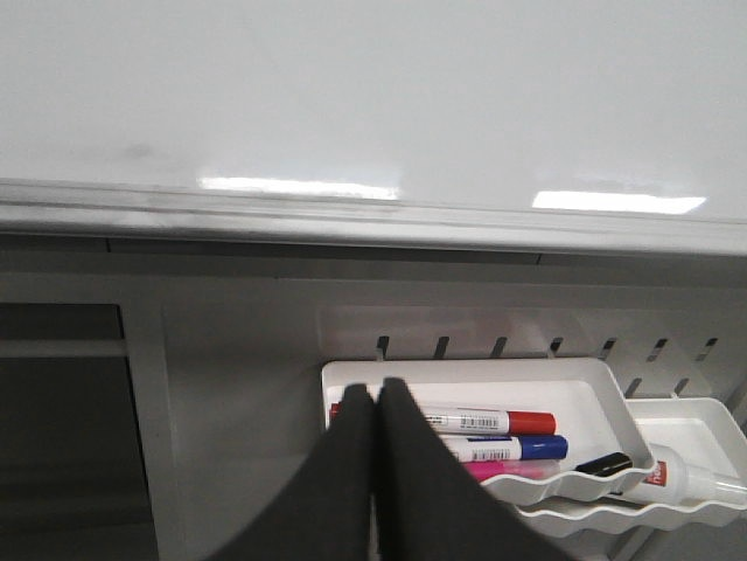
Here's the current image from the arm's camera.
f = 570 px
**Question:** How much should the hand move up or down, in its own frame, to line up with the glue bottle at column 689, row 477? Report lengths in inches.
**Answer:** down: 7.5 inches

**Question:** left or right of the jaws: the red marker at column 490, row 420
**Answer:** right

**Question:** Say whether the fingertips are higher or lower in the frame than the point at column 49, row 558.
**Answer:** higher

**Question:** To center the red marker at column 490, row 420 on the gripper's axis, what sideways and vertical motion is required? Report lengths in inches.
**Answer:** right: 3.0 inches and down: 6.0 inches

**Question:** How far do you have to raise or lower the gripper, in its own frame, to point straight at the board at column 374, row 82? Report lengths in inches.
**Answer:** up: 2.3 inches

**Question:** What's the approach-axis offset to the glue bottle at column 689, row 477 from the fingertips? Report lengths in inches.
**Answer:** around 8.0 inches

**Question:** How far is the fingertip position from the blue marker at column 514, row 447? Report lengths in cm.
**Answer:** around 26.8 centimetres

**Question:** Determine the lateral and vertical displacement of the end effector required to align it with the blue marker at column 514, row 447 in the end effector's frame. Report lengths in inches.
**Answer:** right: 3.4 inches and down: 6.3 inches

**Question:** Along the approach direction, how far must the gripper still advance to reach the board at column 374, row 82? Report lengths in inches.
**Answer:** around 6.7 inches

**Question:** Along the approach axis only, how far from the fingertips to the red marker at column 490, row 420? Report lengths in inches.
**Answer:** around 8.4 inches

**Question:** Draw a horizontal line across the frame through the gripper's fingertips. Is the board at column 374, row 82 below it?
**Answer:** no

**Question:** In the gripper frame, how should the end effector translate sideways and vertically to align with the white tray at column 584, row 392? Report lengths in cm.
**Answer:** right: 14.9 centimetres and down: 15.4 centimetres

